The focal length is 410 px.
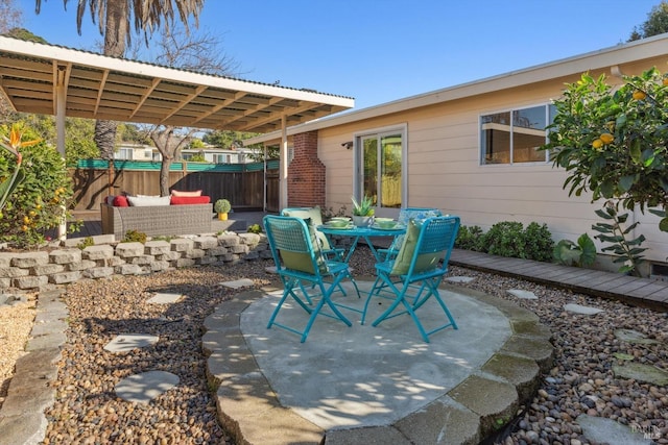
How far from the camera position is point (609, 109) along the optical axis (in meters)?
2.15

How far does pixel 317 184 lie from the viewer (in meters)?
10.1

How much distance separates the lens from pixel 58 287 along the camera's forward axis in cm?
460

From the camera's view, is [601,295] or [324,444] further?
[601,295]

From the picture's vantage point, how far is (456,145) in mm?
7012

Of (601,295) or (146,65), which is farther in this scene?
(146,65)

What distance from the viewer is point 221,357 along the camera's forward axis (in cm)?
247

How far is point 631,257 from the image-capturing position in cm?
490

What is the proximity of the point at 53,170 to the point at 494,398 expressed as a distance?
5202 mm

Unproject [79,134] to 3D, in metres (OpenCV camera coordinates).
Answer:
(-12.72, -4.39, 20.64)

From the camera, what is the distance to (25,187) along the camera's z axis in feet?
14.8

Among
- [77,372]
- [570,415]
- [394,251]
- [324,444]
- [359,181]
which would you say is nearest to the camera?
[324,444]

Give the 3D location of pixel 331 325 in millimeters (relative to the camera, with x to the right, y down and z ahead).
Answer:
(-20, 780, 3113)

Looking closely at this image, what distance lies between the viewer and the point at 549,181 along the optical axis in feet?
19.0

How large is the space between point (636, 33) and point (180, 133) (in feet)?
58.1

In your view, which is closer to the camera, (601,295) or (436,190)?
(601,295)

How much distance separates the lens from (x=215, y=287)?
179 inches

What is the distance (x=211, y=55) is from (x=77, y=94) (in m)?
9.20

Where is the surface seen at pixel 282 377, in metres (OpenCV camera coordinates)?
(-0.28, 0.84, 2.23)

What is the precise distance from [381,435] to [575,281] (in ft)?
12.1

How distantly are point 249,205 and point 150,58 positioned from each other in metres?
6.55

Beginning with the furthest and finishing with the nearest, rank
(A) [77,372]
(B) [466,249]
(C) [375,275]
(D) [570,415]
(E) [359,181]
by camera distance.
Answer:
1. (E) [359,181]
2. (B) [466,249]
3. (C) [375,275]
4. (A) [77,372]
5. (D) [570,415]

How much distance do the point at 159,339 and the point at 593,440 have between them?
8.82 feet
